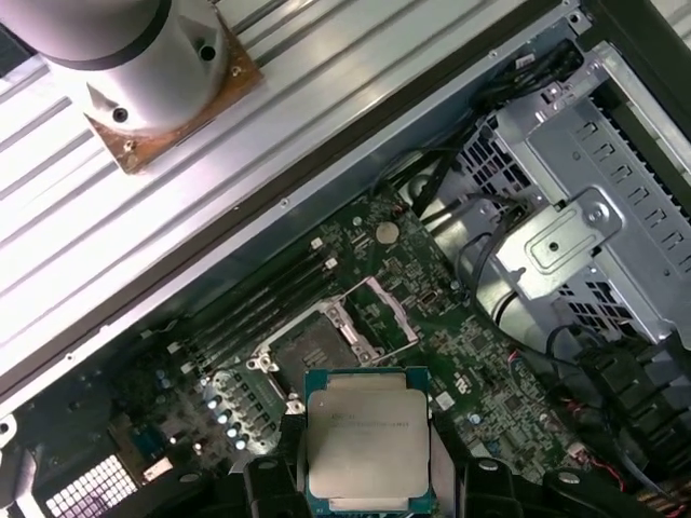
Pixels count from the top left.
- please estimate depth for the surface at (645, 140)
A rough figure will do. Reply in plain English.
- Its depth is about 292 mm.
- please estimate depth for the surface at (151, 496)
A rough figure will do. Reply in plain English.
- Its depth is about 94 mm.
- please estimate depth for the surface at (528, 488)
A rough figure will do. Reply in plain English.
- Its depth is about 108 mm.
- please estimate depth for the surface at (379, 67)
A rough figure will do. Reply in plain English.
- Its depth is about 407 mm.
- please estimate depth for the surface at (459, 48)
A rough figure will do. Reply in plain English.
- Its depth is about 229 mm.
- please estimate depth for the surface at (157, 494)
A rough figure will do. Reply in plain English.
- Its depth is about 95 mm.
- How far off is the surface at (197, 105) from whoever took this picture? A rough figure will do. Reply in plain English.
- It's roughly 382 mm from the lens.
